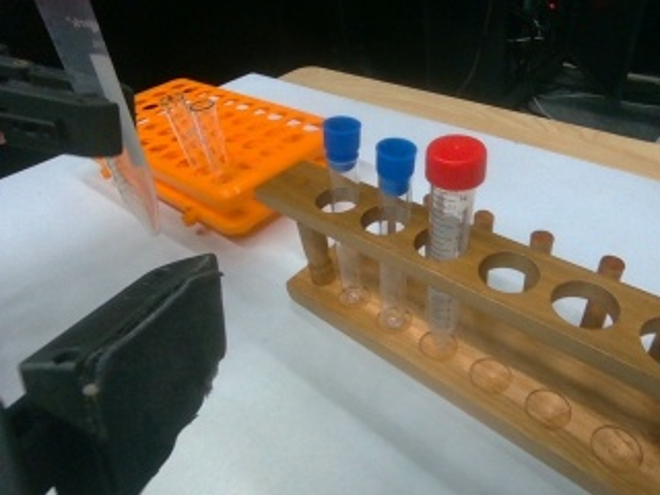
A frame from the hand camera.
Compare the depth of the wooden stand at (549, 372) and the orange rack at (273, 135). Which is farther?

orange rack

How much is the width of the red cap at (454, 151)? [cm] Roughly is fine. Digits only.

2

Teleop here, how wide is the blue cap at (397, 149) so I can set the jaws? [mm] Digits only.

15

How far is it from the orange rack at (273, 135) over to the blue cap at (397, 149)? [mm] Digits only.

227

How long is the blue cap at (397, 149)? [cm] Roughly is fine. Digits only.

2

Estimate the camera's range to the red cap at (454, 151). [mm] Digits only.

150

